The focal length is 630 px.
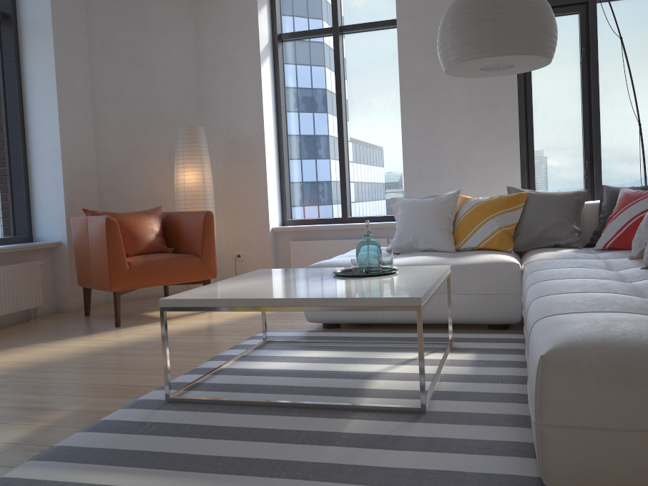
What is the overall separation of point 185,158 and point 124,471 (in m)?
3.95

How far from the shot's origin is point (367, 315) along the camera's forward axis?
12.8ft

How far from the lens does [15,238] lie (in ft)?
17.2

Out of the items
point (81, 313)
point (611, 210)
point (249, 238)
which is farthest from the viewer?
point (249, 238)

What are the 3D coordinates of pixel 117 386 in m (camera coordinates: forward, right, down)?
(3.00, -0.97, 0.67)

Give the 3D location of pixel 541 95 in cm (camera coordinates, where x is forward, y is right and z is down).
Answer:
(567, 196, -133)

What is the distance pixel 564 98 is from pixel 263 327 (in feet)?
11.9

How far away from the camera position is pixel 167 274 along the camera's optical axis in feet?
15.6

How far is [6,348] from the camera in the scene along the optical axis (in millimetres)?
4016

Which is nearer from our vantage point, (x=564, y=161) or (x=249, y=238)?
(x=564, y=161)

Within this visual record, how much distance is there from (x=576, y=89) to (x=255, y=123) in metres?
2.93

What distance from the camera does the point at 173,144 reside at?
6.03 meters

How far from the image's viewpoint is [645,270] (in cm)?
283

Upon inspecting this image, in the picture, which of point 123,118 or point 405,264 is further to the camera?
point 123,118

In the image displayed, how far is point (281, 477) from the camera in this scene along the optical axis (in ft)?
6.14

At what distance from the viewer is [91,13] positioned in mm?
5648

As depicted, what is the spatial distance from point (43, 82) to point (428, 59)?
128 inches

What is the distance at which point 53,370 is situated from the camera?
3.37m

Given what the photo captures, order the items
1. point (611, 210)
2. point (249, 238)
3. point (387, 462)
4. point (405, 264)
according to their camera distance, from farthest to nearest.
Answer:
point (249, 238)
point (611, 210)
point (405, 264)
point (387, 462)

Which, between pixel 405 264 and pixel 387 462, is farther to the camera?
pixel 405 264

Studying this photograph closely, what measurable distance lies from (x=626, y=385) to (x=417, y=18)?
181 inches

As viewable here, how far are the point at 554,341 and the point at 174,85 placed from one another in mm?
5124

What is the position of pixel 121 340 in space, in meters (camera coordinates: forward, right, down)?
(4.07, -1.28, 0.62)
